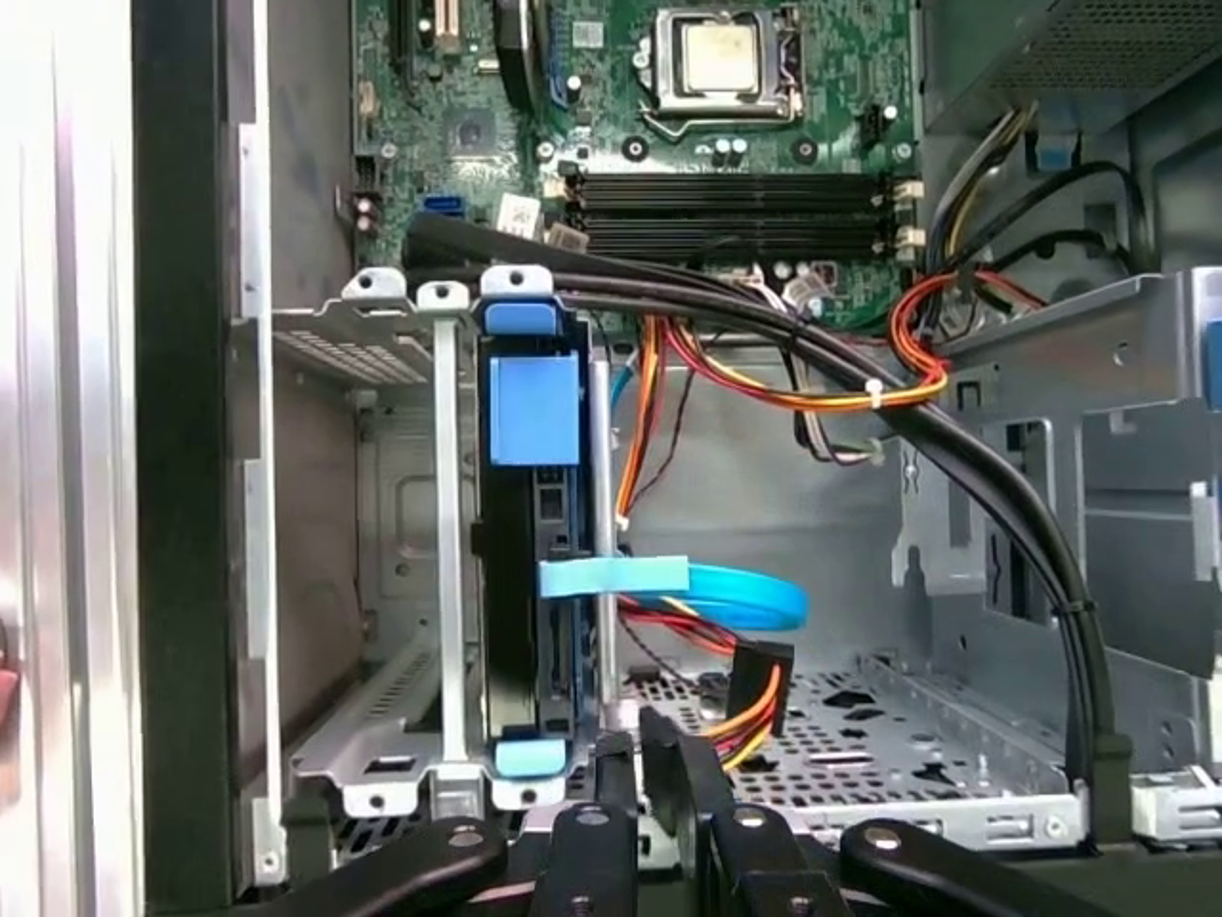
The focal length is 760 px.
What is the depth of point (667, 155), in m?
0.327
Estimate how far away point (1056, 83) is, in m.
0.303
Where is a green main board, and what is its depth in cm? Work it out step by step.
Pixel: (440, 128)
Opposite edges: (354, 131), (913, 131)
Span in pixels = 913 − 354 = 559 px
Physical span ≈ 24.5 cm
Distance = focal length × physical span ÷ span in pixels = 760 × 24.5 ÷ 559 = 33.3 cm
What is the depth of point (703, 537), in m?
0.341
